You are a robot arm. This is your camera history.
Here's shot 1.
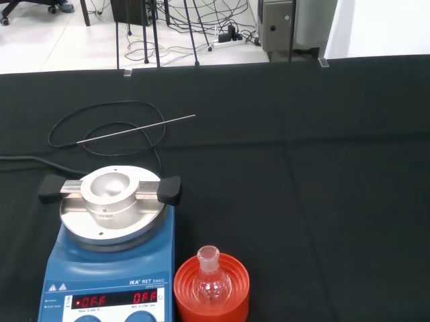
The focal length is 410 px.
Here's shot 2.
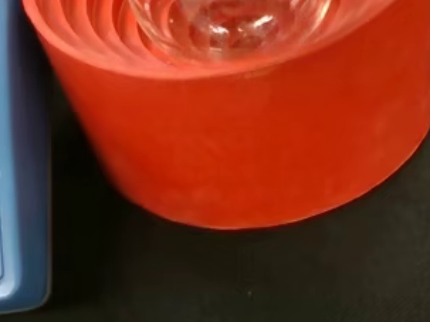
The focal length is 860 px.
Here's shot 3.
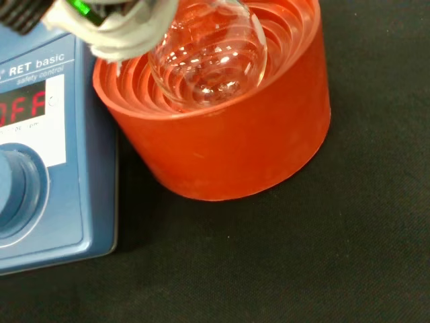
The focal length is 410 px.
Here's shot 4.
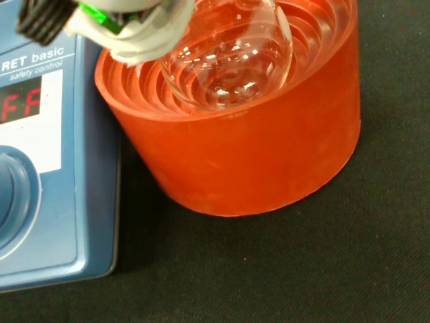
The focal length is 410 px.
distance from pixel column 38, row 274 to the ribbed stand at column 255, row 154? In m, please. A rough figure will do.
0.08
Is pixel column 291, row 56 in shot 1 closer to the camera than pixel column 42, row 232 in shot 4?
No.
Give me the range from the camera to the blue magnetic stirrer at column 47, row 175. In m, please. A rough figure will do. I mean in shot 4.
0.14
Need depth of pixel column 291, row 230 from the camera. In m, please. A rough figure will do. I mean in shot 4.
0.14
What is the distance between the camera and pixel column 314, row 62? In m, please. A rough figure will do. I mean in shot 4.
0.13
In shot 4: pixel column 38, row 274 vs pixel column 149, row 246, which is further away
pixel column 149, row 246
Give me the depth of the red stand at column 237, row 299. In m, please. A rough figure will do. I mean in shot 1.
0.50
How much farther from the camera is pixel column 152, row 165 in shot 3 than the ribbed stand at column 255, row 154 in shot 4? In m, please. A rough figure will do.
0.04
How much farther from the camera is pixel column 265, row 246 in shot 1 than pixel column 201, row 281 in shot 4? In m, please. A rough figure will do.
0.47
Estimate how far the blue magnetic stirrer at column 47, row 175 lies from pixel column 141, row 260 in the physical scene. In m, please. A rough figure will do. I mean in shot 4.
0.05
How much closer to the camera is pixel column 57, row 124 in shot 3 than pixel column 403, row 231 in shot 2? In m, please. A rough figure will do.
0.03
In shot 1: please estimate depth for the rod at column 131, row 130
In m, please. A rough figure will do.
0.84
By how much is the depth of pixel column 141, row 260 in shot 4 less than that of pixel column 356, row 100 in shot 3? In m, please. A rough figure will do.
0.03
